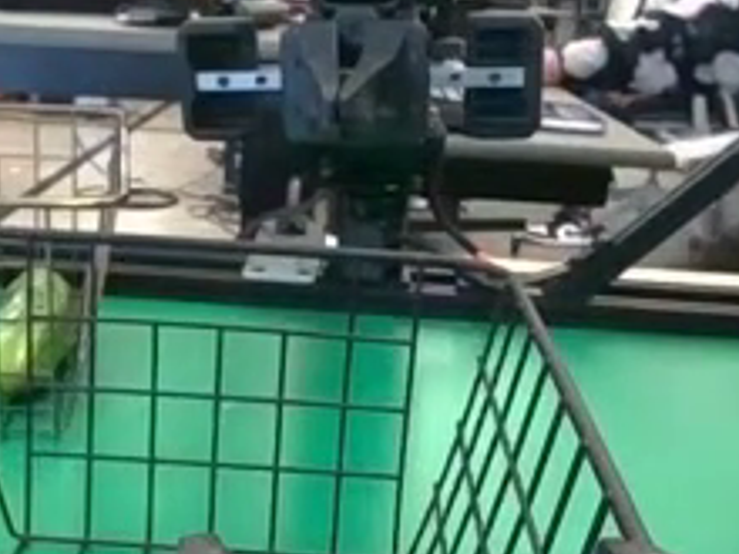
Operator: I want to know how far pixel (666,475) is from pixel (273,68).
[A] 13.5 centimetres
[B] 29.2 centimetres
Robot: [B] 29.2 centimetres
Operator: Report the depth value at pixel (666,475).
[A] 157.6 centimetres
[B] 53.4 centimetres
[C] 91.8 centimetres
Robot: [B] 53.4 centimetres
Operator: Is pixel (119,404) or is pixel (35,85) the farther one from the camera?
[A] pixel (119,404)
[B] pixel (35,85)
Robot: [B] pixel (35,85)
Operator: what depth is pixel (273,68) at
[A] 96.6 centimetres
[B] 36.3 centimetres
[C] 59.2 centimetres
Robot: [C] 59.2 centimetres
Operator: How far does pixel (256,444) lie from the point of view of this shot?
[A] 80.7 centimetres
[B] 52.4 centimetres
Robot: [B] 52.4 centimetres
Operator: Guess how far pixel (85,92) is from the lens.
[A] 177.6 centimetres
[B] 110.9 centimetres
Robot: [B] 110.9 centimetres
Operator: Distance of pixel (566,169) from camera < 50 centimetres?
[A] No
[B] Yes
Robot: [A] No
